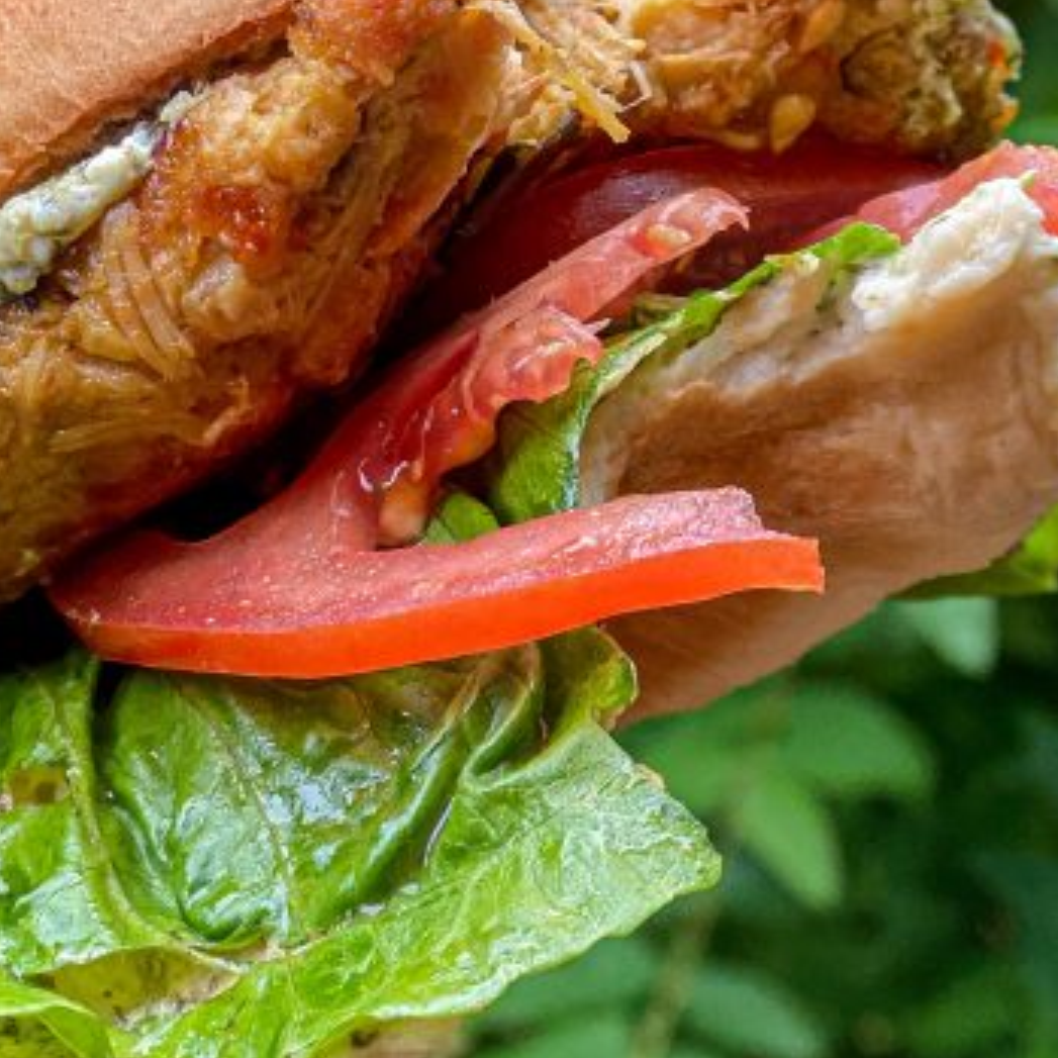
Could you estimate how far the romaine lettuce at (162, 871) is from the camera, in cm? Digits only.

23

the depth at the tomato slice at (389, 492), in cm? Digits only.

23

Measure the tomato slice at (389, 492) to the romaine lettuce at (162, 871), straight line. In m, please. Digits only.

0.03

